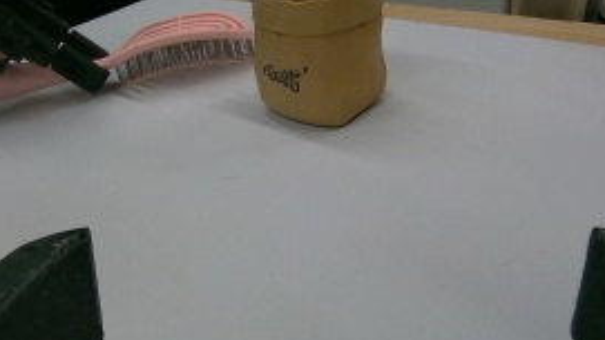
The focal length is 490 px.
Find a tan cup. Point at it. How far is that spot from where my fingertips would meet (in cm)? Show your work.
Where the fingertips would meet: at (329, 240), depth ≈ 11.2 cm
Tan cup: at (320, 57), depth ≈ 27.0 cm
Ahead = object depth - fingertip depth = 27.0 - 11.2 = 15.8 cm
Right of the fingertips ≈ 0.7 cm
Down from the fingertips ≈ -9.3 cm
Distance = sqrt(ahead^2 + right^2 + down^2) = sqrt(15.8^2 + 0.7^2 + (-9.3)^2) = 18.3 cm
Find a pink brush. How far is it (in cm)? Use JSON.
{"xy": [199, 39], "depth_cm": 39.2}
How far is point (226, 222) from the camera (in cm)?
24.3
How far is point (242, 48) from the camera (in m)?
0.409
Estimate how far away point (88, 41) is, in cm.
40.6
